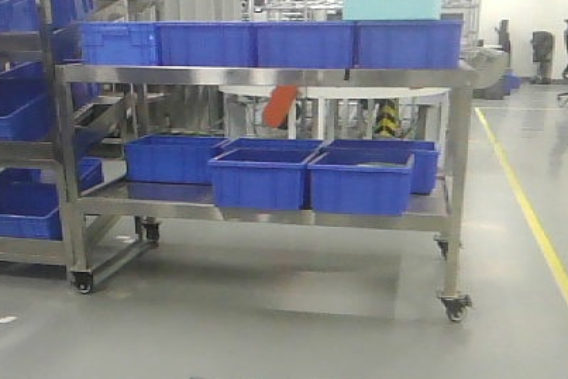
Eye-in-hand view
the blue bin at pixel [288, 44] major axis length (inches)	12.1
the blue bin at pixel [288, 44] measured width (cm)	13.6
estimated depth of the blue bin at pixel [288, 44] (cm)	219.3
